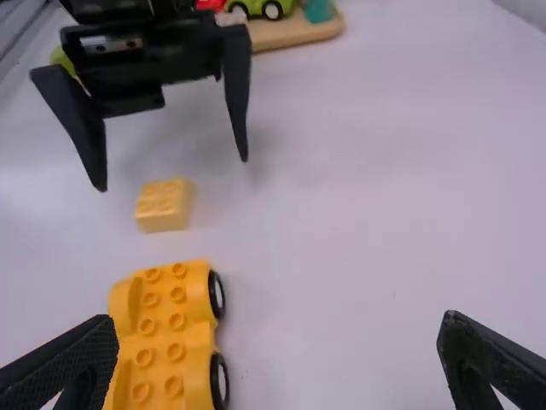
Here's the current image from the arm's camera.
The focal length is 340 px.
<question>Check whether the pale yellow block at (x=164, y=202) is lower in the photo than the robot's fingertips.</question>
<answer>No.</answer>
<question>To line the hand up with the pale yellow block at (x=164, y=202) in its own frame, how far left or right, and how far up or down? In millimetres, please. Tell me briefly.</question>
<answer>Move 81 millimetres to the left and 29 millimetres down.</answer>
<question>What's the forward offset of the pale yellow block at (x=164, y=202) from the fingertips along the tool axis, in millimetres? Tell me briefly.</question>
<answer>About 149 millimetres, forward only.</answer>
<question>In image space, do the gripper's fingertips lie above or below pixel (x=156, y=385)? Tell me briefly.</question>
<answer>The gripper's fingertips appear above pixel (x=156, y=385) in the camera image.</answer>
